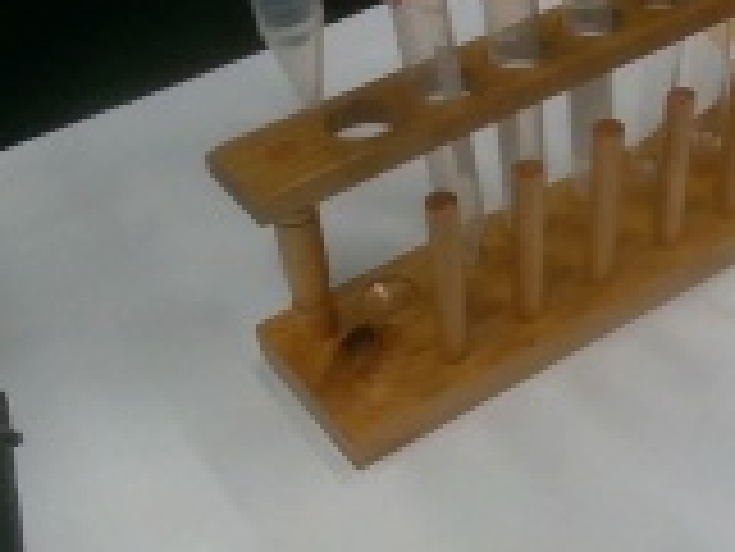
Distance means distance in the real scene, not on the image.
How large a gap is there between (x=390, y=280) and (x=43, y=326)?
0.14 m

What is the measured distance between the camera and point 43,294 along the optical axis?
1.309 ft

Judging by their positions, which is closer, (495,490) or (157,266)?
(495,490)

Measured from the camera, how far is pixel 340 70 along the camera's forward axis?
0.52m

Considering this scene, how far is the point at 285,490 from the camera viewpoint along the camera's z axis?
0.992 ft

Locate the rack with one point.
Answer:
(554, 148)

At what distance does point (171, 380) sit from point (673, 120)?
18.9cm

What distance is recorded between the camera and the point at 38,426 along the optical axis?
33.9 centimetres

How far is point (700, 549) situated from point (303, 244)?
0.478 ft

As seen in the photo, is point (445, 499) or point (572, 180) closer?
point (445, 499)

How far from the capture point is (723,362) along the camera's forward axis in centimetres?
32.0

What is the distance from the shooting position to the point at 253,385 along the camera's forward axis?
0.34 meters

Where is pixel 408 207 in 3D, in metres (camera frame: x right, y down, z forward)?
(0.017, -0.027, 0.413)

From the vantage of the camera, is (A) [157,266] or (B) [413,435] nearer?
(B) [413,435]

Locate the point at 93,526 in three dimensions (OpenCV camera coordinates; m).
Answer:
(-0.084, 0.077, 0.300)

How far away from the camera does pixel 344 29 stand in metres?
0.55

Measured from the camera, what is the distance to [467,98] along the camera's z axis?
12.07 inches

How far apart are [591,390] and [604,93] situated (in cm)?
10.0
